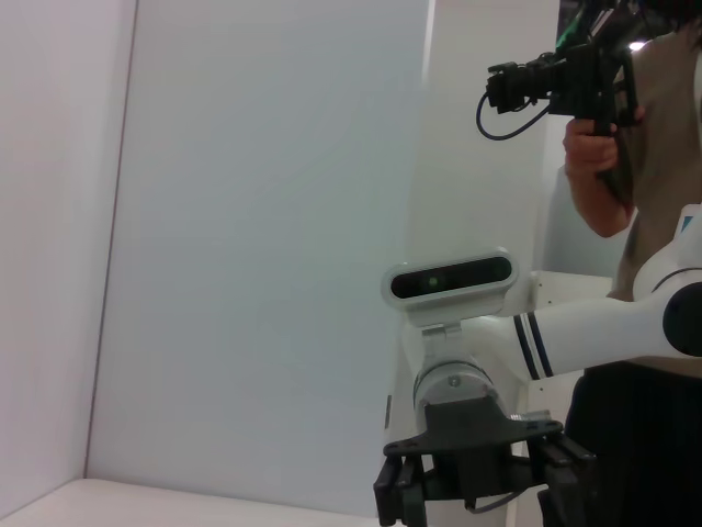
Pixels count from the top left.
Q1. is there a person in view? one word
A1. Yes

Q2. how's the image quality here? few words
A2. a bit soft and grainy

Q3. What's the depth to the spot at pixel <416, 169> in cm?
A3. 85.4 cm, roughly.

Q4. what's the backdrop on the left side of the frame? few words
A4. plain white wall panels

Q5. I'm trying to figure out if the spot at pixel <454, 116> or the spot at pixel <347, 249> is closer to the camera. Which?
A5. That would be the spot at pixel <347, 249>.

